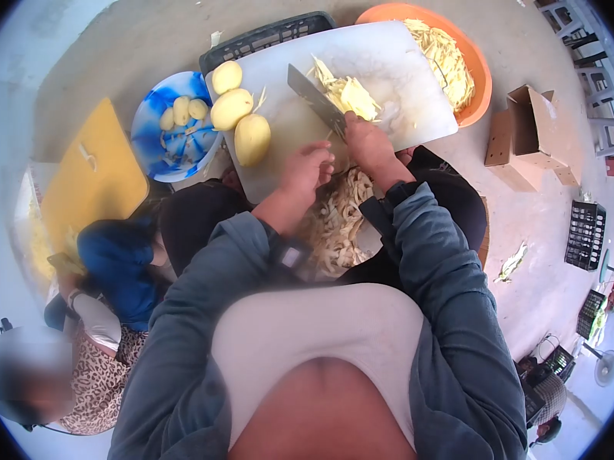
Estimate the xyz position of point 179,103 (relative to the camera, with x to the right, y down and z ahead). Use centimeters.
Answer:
(-44.6, -44.1, 65.1)

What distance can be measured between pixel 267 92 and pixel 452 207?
45.9 centimetres

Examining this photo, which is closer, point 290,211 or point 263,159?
point 290,211

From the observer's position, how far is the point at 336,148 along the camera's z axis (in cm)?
49.1

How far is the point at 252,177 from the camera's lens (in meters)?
0.49

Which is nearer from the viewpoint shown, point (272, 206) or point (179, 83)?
point (272, 206)

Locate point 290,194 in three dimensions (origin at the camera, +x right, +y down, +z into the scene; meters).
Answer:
(-0.023, -0.049, 0.324)

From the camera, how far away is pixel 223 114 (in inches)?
16.57

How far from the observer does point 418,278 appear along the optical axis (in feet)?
1.00

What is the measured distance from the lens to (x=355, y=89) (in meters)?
0.44

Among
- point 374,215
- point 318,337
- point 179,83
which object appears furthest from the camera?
point 179,83

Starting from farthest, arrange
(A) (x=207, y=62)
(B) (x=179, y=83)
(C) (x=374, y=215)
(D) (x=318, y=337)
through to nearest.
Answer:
(B) (x=179, y=83)
(A) (x=207, y=62)
(C) (x=374, y=215)
(D) (x=318, y=337)

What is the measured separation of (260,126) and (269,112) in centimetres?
7.1

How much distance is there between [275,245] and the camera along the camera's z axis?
0.31 meters

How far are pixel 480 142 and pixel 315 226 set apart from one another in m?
0.80

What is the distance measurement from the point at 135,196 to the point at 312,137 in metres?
0.46

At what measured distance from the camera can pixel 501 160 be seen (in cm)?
64.0

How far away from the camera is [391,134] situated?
47.9cm

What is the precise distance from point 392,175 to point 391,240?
0.332 feet

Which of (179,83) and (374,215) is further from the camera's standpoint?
(179,83)

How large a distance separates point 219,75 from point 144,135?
0.42 metres

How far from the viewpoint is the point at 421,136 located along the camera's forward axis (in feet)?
1.58

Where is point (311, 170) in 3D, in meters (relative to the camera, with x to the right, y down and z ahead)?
(0.007, -0.085, 0.334)
